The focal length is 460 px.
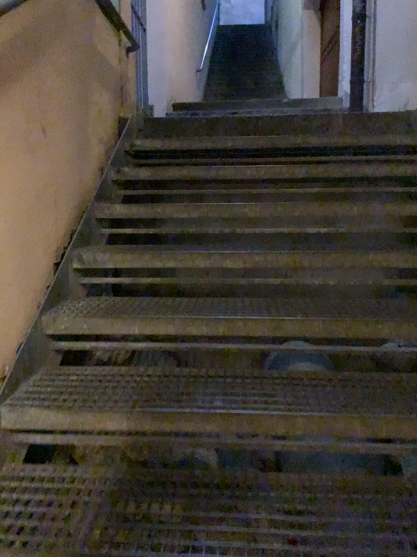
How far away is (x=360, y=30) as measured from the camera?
3777 millimetres

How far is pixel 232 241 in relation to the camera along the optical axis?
75.5 inches

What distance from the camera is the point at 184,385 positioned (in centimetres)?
138

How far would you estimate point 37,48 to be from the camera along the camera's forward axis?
164 cm

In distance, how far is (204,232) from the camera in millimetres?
1940

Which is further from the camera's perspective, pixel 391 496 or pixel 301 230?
pixel 301 230

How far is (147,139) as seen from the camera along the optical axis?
2752 millimetres

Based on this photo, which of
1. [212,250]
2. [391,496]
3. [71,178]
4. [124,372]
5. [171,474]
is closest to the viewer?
[391,496]

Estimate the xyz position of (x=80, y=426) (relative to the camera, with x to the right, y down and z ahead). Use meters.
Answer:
(-0.33, 0.40, 1.20)

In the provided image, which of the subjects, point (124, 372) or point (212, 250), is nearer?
point (124, 372)

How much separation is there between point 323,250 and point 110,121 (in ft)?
4.87

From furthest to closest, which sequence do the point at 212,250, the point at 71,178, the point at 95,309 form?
the point at 71,178
the point at 212,250
the point at 95,309

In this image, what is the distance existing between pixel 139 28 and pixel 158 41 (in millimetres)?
361

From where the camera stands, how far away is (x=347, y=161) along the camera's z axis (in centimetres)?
228

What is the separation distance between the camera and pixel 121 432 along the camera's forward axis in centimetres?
121

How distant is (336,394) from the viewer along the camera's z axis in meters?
1.30

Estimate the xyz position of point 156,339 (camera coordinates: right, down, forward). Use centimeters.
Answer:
(-16, 21, 146)

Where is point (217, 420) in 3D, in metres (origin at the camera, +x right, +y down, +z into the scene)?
(0.02, 0.37, 1.15)

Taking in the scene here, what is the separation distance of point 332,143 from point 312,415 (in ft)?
5.74

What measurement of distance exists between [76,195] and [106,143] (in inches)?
25.3

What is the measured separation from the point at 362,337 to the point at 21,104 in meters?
1.32

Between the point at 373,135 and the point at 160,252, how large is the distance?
1.49 metres

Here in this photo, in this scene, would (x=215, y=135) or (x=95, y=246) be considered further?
(x=215, y=135)
